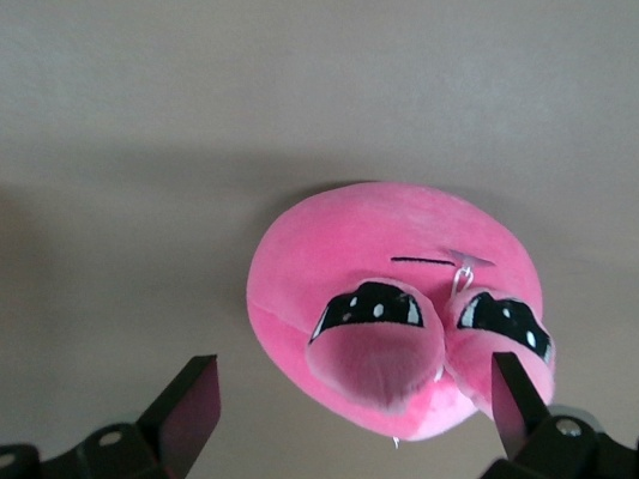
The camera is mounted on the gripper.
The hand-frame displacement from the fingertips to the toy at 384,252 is 0.01 m to the right, 0.02 m up and 0.08 m forward.
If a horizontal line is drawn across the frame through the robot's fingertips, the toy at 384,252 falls above it.
